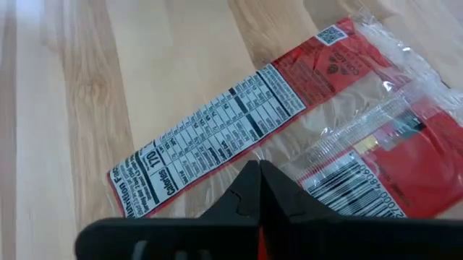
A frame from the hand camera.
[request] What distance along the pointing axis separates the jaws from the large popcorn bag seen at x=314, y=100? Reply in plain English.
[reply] Along the tool axis, the large popcorn bag seen at x=314, y=100 sits beyond the tool tip by 0.021 m.
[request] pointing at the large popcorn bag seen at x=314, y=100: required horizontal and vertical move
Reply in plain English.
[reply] The horizontal and vertical correction to target the large popcorn bag seen at x=314, y=100 is 0.031 m right and 0.028 m up.
